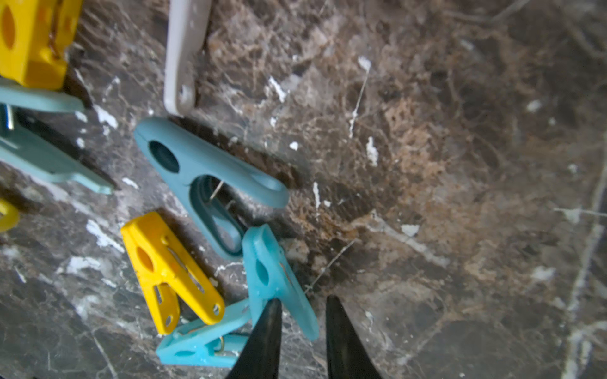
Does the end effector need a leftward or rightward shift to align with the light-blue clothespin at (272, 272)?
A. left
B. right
A

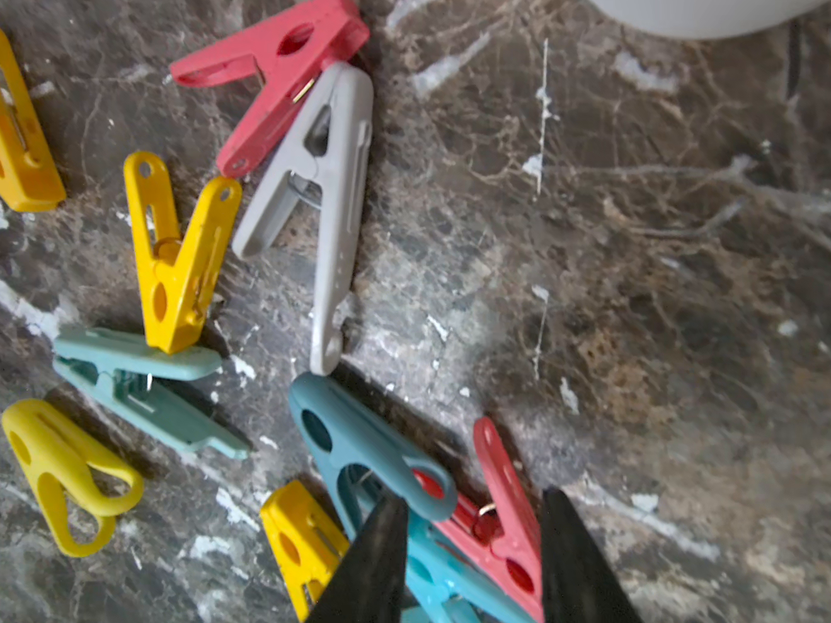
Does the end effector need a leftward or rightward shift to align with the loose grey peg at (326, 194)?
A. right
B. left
B

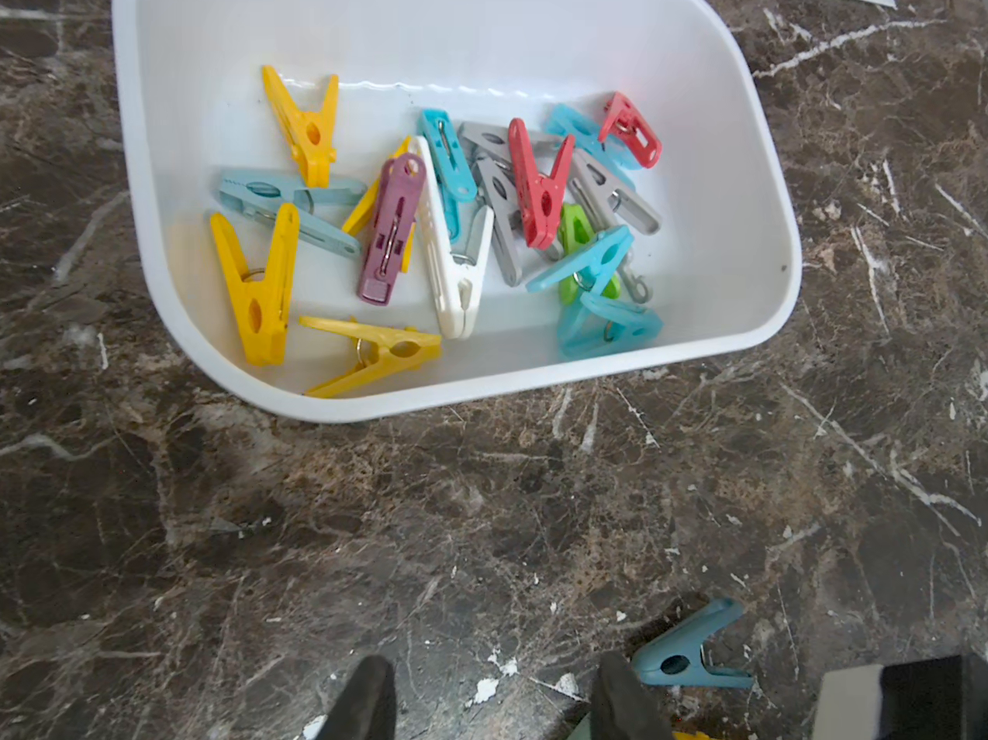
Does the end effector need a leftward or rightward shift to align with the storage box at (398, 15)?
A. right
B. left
B

